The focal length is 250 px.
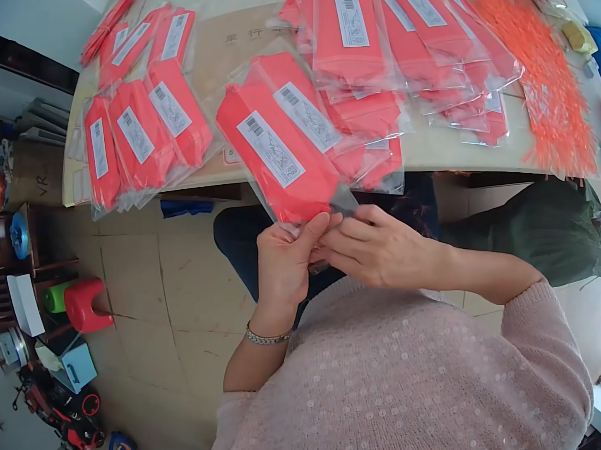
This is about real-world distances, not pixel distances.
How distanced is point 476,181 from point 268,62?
1.20m

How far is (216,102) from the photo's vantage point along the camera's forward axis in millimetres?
278

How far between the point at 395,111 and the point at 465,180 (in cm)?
111.6

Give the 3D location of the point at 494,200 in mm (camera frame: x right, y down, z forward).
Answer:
(1020, -123, 1042)

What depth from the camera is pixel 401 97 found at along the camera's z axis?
0.24 metres

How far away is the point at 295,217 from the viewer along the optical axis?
0.27m

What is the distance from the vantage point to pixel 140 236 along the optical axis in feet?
3.93

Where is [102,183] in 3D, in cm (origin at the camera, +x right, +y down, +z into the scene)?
(-29.6, -5.9, 29.0)

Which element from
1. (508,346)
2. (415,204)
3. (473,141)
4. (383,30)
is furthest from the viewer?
(415,204)

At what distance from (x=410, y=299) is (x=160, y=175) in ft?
1.10

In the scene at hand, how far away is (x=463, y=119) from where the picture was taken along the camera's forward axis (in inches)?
9.87

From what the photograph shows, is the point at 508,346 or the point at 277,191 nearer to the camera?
the point at 508,346

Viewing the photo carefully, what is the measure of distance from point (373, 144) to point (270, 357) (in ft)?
0.90

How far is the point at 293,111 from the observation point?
0.27 meters

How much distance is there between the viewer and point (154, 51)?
0.28 metres

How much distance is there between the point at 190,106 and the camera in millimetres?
279

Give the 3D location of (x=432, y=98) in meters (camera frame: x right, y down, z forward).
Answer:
(0.154, -0.147, 0.238)

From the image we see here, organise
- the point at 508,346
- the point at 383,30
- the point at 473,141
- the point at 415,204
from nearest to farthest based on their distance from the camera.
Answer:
1. the point at 508,346
2. the point at 383,30
3. the point at 473,141
4. the point at 415,204

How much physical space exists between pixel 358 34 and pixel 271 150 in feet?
0.57

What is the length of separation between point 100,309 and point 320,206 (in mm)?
1745

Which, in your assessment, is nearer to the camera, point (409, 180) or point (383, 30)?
point (383, 30)

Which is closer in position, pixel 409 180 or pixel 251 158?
pixel 251 158

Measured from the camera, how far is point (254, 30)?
0.896 ft
